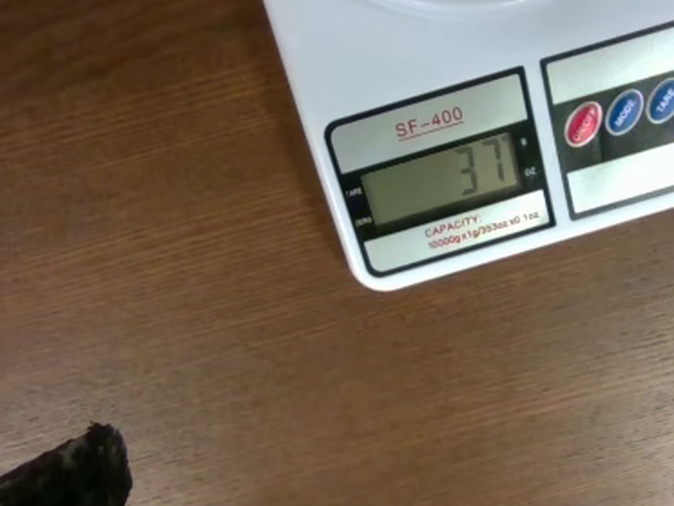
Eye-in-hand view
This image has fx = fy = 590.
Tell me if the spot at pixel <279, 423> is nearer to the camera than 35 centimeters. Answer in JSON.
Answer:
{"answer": true}
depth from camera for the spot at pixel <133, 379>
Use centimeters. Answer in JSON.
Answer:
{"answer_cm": 24}
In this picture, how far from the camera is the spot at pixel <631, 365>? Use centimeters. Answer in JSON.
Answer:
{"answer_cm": 22}
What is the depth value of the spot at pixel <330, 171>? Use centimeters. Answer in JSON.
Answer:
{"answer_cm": 20}
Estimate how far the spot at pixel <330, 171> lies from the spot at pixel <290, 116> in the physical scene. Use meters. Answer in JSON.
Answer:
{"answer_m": 0.03}
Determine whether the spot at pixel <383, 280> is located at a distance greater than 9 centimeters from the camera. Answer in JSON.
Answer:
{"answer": true}
